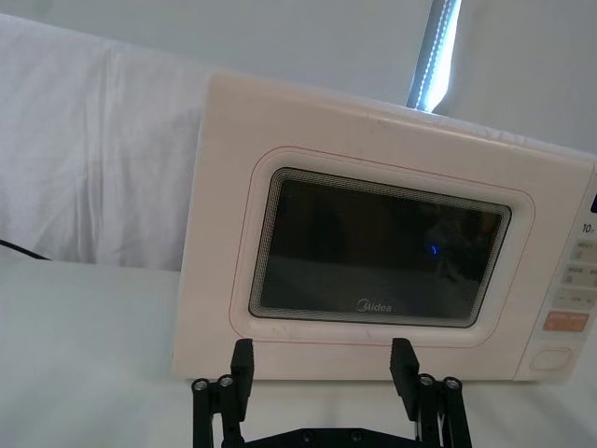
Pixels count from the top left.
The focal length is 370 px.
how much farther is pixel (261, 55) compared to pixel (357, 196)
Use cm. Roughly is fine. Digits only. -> 49
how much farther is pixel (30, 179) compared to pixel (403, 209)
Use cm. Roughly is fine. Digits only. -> 21
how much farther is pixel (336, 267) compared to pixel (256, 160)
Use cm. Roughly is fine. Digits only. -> 5
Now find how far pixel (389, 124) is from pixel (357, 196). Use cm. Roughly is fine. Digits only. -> 6
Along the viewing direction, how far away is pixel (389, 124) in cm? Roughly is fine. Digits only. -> 28
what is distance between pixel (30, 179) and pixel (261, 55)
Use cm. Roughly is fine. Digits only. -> 50
